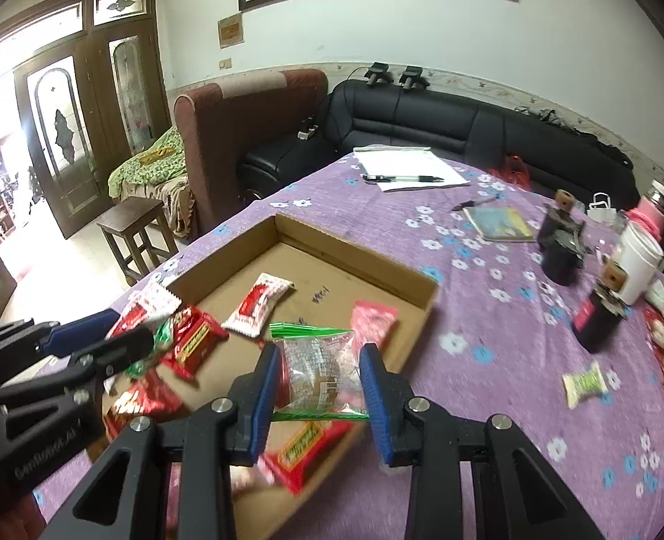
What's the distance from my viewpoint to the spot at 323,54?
Roughly 142.8 centimetres.

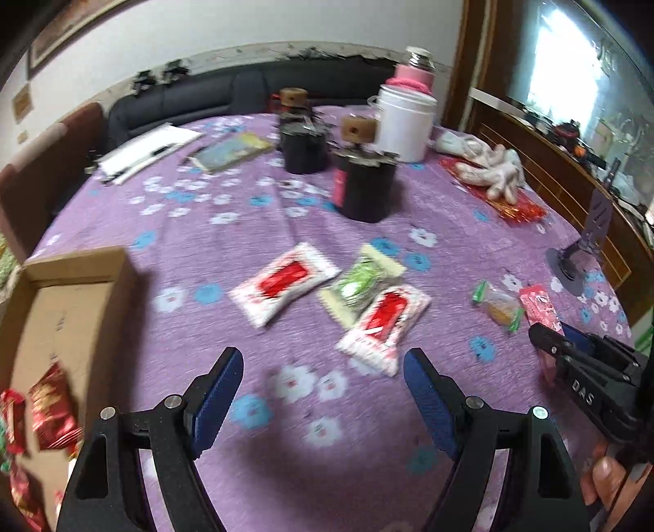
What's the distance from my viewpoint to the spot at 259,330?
Roughly 15.8 centimetres.

